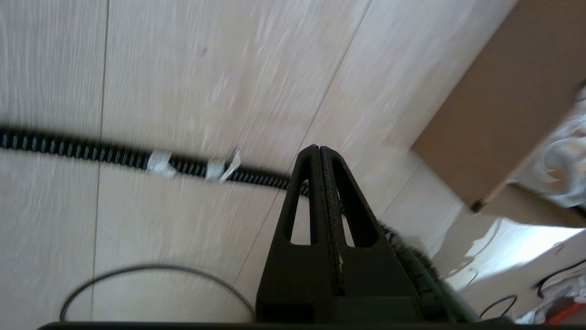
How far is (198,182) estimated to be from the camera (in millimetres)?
335

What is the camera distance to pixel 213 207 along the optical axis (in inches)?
14.41

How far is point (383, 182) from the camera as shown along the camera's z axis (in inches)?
17.00

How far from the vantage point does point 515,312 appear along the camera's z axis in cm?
112.8

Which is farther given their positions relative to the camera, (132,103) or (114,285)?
(114,285)

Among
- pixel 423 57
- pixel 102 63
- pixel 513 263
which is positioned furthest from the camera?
pixel 513 263

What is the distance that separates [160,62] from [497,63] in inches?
13.14

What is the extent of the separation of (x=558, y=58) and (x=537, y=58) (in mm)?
18

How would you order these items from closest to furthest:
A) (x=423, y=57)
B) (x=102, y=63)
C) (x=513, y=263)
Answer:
(x=102, y=63) < (x=423, y=57) < (x=513, y=263)

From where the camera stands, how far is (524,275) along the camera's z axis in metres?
0.879

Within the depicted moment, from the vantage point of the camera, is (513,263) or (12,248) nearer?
(12,248)

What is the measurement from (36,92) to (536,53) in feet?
1.430

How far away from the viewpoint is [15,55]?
21.4cm

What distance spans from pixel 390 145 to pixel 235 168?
20.5 cm

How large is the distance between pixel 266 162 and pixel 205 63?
0.428ft

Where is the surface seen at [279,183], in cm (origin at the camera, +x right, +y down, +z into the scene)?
(-1.6, 1.7, 34.6)

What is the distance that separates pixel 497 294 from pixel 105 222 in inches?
43.02

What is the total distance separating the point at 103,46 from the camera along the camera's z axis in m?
0.226

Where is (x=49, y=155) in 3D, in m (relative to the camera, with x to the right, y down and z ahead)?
(-0.215, -0.011, 0.258)

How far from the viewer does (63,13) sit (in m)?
0.207

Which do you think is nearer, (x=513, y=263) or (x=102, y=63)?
(x=102, y=63)

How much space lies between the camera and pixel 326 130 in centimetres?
34.3

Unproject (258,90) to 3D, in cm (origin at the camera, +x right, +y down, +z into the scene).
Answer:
(-3.3, -7.5, 28.8)
